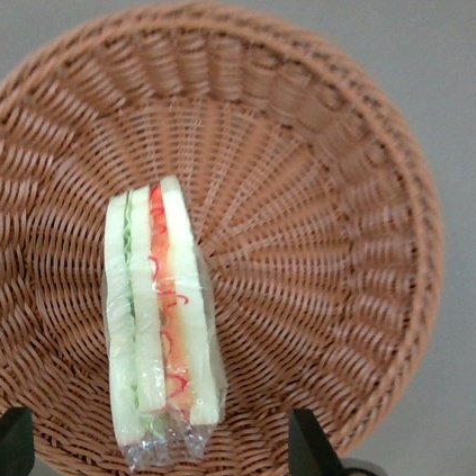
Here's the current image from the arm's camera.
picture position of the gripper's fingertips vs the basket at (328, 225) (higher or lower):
lower
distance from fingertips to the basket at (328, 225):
176mm
